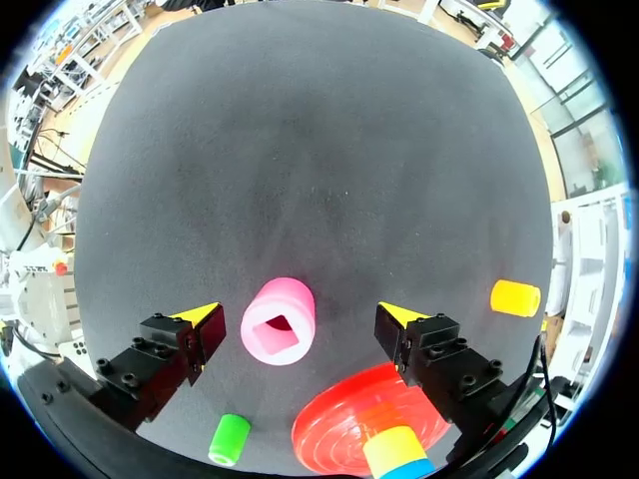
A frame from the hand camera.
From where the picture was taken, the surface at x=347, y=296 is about 0.14 m away.
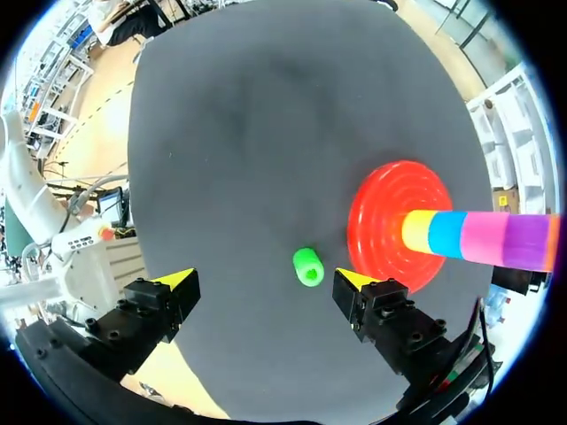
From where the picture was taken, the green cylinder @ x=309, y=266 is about 0.15 m away.
